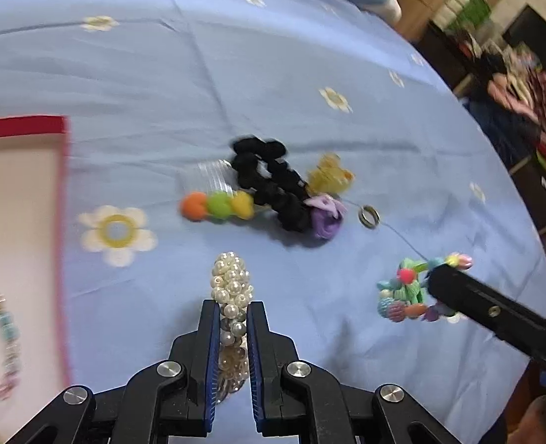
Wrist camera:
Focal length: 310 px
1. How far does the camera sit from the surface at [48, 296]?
0.137 m.
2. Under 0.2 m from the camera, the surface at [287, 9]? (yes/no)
No
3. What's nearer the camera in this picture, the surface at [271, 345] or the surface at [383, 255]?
Closer: the surface at [271, 345]
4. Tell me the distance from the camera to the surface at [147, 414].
The camera is 0.056 m from the surface at [147, 414].
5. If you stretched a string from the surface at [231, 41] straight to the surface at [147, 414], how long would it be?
approx 0.421 m
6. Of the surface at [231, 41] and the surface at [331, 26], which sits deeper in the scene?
That would be the surface at [331, 26].
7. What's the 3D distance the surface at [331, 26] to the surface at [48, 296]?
Somewhere around 0.738 m.
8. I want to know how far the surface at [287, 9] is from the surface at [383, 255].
Looks like 0.559 m.
